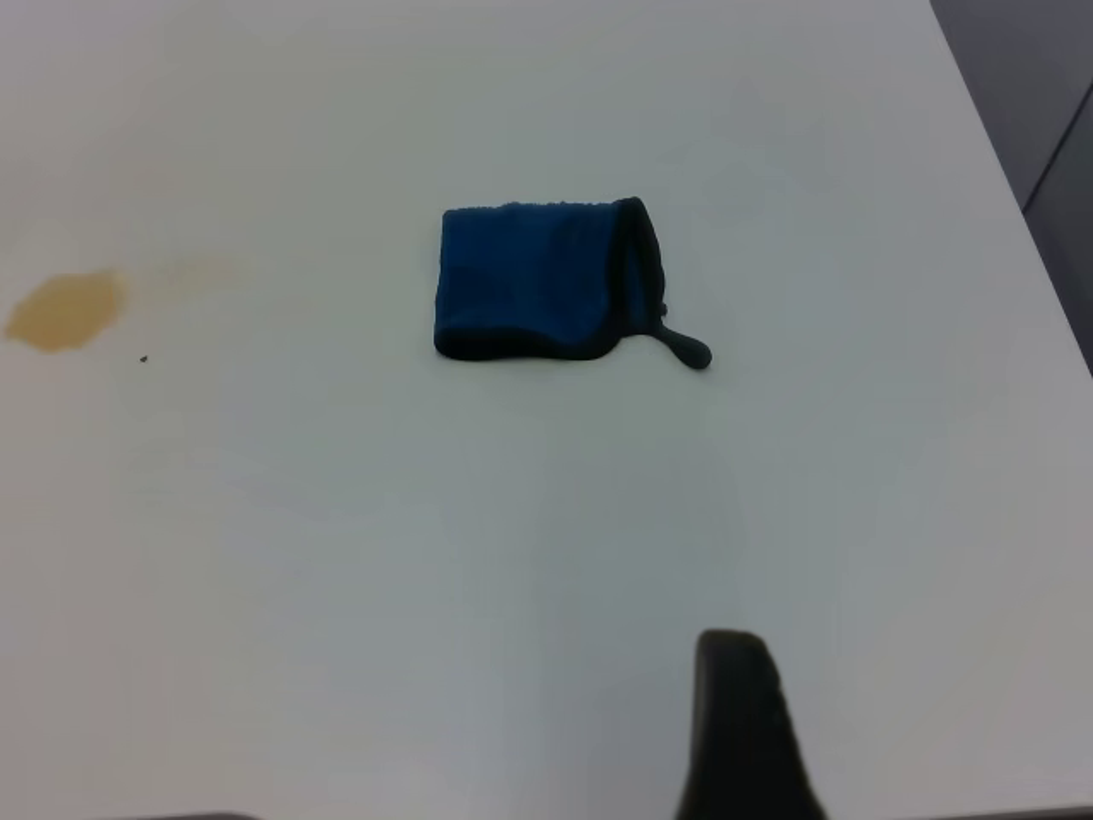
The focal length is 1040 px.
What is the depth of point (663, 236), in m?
0.612
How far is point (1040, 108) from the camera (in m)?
0.875
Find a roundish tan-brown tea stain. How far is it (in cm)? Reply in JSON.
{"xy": [70, 308], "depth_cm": 58.9}
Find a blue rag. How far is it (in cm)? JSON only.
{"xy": [540, 281], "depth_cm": 57.5}
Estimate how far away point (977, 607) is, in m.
0.483
